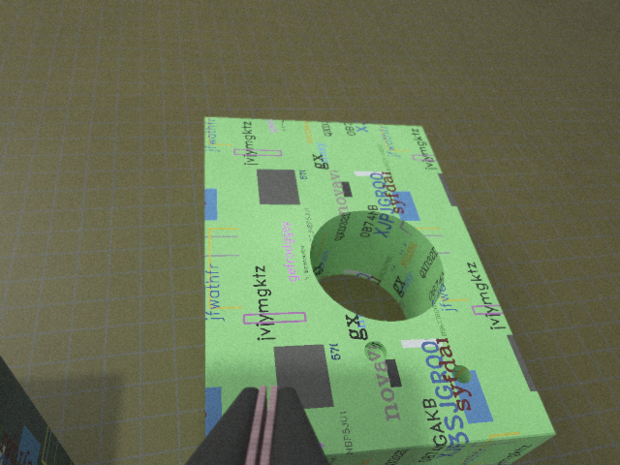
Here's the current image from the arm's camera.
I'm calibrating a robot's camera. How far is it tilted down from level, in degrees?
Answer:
49
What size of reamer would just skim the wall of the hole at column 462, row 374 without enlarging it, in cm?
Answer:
0.7
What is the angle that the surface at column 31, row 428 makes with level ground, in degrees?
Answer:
90
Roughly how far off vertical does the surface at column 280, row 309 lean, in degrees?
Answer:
90
